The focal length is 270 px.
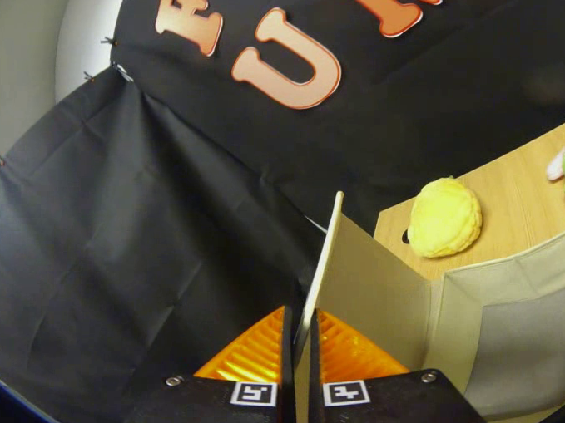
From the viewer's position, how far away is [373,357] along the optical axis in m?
0.09

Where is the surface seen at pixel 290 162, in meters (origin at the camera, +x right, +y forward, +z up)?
(0.030, 1.000, 0.209)

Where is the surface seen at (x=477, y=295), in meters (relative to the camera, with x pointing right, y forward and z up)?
(0.267, 0.294, -0.141)

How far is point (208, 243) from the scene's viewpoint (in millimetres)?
869

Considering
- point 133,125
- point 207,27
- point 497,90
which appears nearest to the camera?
point 497,90

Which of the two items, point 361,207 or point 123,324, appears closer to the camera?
point 123,324

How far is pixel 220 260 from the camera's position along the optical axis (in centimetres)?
86.6

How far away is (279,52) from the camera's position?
643 mm

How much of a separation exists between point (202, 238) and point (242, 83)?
59.4 cm

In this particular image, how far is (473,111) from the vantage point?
0.52 m

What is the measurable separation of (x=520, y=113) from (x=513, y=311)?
54.5 cm

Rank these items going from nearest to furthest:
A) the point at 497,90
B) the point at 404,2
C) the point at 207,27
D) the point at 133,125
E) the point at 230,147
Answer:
the point at 404,2 → the point at 497,90 → the point at 207,27 → the point at 133,125 → the point at 230,147

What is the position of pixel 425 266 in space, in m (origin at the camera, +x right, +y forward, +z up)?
(0.301, 0.515, -0.139)

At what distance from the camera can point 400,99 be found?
1.979 feet

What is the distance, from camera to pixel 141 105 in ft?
3.01

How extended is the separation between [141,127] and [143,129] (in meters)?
0.01

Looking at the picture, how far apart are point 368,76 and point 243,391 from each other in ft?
2.41

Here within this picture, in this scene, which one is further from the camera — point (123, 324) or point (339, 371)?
point (123, 324)

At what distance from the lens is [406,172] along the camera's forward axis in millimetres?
789

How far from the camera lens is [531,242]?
12.52 inches

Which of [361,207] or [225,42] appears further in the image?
[361,207]

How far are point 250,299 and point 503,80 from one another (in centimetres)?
103.6

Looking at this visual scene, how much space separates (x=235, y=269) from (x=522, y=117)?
1.00 m
